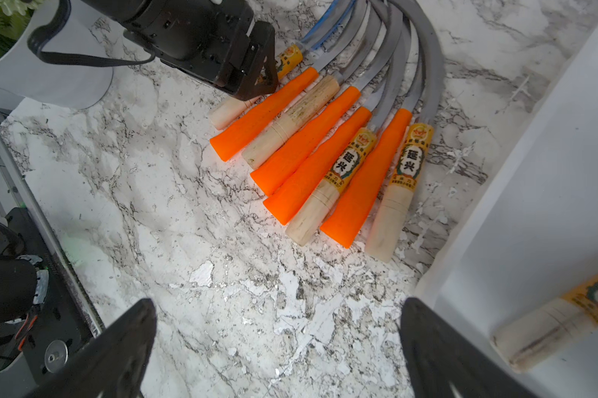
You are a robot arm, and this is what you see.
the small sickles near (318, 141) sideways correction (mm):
right: 50
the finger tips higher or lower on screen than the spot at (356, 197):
lower
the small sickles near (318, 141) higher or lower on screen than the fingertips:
higher
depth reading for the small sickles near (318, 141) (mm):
273
